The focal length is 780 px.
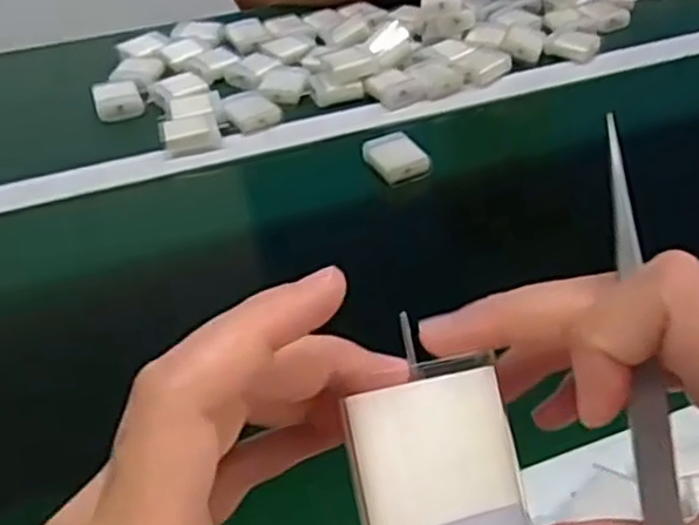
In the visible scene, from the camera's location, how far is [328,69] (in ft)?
2.576

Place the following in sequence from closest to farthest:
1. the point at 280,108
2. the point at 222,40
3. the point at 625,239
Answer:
the point at 625,239 → the point at 280,108 → the point at 222,40

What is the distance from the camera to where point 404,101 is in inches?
30.11

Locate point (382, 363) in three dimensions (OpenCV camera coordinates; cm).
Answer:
(0.9, 2.6, 19.6)

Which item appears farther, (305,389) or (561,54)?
(561,54)

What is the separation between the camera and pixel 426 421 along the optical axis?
191 millimetres

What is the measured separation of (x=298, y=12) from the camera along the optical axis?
0.931m

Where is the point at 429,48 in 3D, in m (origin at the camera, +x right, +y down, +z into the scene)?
(0.084, -0.217, 0.811)

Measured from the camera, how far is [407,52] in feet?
2.635

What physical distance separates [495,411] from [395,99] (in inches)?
23.41

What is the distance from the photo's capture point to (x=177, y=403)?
0.500 ft

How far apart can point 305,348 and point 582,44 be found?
2.348 ft

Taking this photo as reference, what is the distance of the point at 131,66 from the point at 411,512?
75.3 centimetres

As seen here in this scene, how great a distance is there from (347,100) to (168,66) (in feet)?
0.654

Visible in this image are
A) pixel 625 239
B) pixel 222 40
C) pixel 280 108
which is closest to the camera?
pixel 625 239

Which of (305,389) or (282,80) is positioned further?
(282,80)

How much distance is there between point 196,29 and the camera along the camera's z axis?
89.4 centimetres

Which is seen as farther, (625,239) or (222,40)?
(222,40)

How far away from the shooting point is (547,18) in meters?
0.897

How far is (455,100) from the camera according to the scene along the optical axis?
30.93 inches

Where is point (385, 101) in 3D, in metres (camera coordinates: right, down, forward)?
(0.036, -0.153, 0.761)

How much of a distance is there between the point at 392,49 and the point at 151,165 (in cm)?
26.1

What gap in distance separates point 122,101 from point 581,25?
1.614 feet
